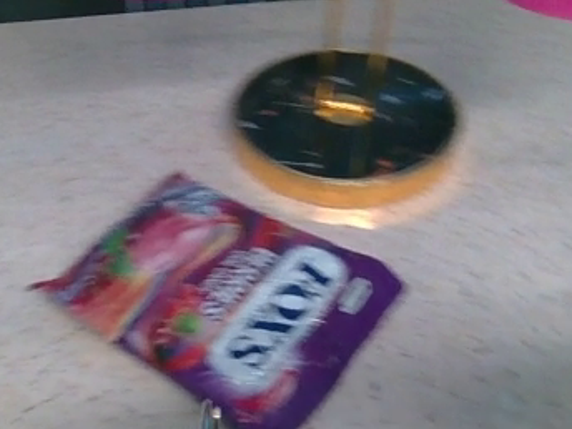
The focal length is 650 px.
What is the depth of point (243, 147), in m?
0.429
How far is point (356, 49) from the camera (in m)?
0.528
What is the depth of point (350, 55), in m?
0.484
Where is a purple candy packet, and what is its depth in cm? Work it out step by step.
Location: (246, 306)
Edge pixels: (130, 217), (338, 374)
Size in the image = √((338 − 130)² + (374 − 217)²) = 261 px
Physical size ≈ 14.6 cm
Distance = focal length × physical size ÷ size in the image = 650 × 14.6 ÷ 261 = 36.4 cm
